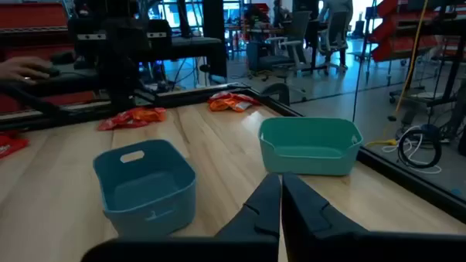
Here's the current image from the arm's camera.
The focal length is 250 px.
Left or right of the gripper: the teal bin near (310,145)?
Right
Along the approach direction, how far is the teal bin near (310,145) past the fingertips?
0.331 m
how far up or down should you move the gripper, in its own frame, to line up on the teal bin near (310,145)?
Down by 0.113 m
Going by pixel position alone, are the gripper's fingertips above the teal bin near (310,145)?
No
